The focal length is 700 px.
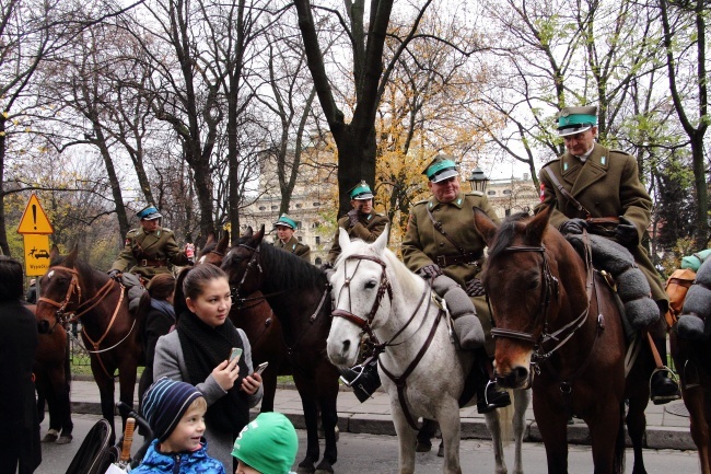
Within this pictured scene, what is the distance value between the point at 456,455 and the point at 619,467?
1.42m

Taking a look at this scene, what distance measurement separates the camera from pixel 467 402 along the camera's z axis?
5.71 m

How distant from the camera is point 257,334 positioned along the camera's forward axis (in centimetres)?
816

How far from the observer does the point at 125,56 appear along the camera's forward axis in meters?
17.7

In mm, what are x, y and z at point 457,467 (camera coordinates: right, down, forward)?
(739, 1668, 5043)

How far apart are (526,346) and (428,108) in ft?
85.8

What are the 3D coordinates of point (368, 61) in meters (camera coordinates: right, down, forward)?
(0.20, -2.78, 11.10)

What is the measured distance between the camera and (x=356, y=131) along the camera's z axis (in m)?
11.2

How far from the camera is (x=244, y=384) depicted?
12.7ft

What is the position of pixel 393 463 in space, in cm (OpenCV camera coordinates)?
(41, 245, 755)

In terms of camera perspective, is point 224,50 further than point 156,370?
Yes

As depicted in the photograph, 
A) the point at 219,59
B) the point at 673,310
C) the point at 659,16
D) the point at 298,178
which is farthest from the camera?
the point at 298,178

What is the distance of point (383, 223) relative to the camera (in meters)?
9.26

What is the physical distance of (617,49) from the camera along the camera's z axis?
19.7 meters

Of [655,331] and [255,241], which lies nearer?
[655,331]

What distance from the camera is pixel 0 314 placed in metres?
4.70

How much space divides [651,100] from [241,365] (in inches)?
1130

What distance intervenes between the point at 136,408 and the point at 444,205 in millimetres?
6605

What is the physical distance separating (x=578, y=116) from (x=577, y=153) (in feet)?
0.93

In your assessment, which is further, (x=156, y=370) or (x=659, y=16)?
(x=659, y=16)

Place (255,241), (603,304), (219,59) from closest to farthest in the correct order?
1. (603,304)
2. (255,241)
3. (219,59)

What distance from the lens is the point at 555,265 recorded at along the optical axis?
4188mm

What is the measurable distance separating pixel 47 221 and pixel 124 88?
21.1ft
